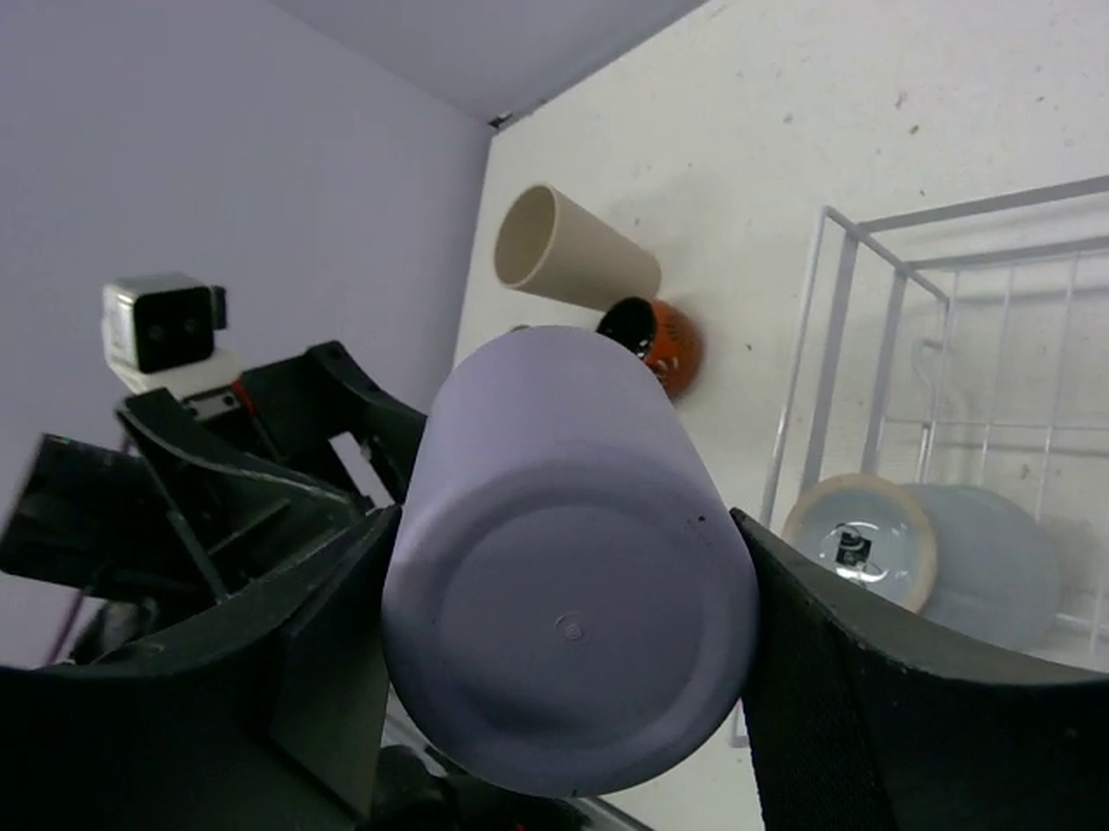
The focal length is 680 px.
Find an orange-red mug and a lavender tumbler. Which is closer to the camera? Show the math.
Orange-red mug: pixel (664, 338), depth ≈ 50.7 cm
Lavender tumbler: pixel (572, 598), depth ≈ 10.4 cm
Comparison: 10.4 < 50.7
Closer to the camera: lavender tumbler
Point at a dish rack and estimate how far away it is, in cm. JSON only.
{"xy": [948, 364], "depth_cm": 39.3}
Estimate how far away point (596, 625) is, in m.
0.105
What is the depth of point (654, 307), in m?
0.514
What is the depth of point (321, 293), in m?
0.804
